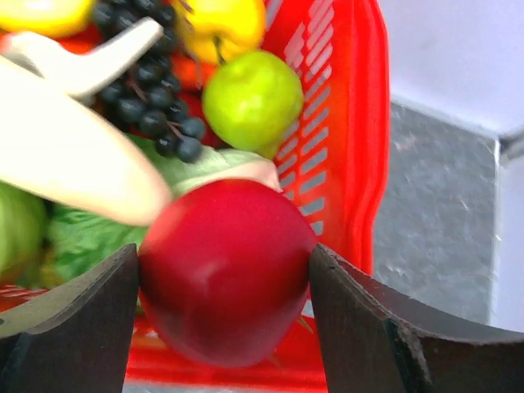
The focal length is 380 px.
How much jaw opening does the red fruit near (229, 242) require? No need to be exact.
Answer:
Approximately 7 cm
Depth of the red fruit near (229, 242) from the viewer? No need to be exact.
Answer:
Approximately 14 cm
